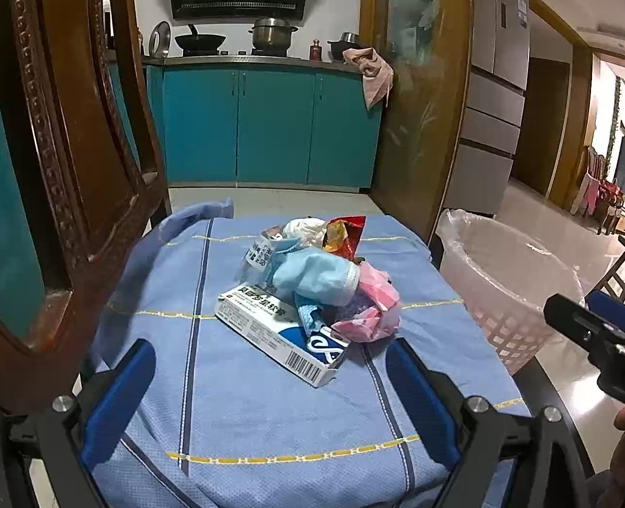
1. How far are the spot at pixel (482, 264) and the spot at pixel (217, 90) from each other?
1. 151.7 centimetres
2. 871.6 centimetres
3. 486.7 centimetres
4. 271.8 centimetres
1. 151.7 centimetres
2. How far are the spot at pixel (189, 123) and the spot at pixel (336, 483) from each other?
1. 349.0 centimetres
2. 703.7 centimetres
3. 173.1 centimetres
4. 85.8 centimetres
3. 173.1 centimetres
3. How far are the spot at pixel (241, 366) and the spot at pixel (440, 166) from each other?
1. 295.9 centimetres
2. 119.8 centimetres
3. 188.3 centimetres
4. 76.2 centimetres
2. 119.8 centimetres
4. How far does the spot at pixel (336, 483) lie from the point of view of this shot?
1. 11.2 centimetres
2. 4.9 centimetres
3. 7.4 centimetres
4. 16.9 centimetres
4. 16.9 centimetres
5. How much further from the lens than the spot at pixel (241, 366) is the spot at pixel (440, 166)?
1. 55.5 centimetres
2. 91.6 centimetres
2. 91.6 centimetres
